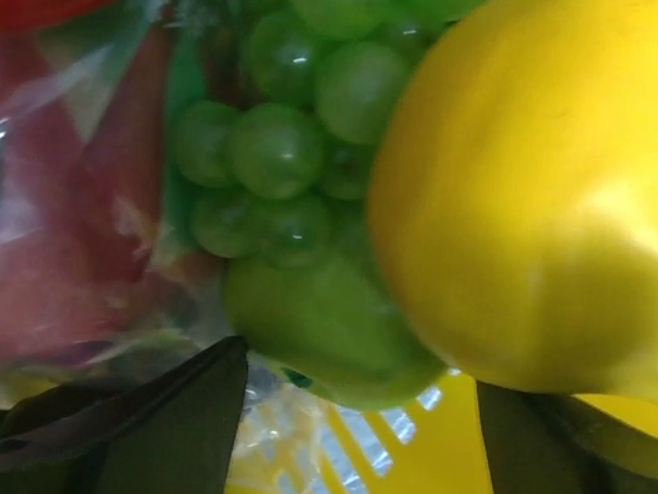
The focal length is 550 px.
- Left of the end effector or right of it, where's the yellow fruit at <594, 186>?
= right
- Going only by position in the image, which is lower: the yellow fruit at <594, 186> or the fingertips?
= the fingertips
